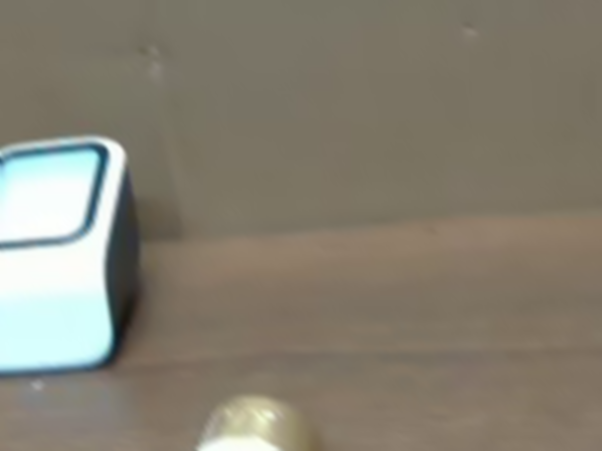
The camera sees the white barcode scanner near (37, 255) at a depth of fifty centimetres.
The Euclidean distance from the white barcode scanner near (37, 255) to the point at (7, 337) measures five centimetres.
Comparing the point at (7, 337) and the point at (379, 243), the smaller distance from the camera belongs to the point at (7, 337).
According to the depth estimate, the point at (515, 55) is fifty-nine centimetres from the camera.
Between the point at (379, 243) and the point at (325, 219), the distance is five centimetres.
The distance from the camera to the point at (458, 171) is sixty-two centimetres.
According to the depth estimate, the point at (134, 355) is fifty-one centimetres from the camera.
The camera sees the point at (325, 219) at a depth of sixty-four centimetres.
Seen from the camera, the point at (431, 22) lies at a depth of fifty-nine centimetres.
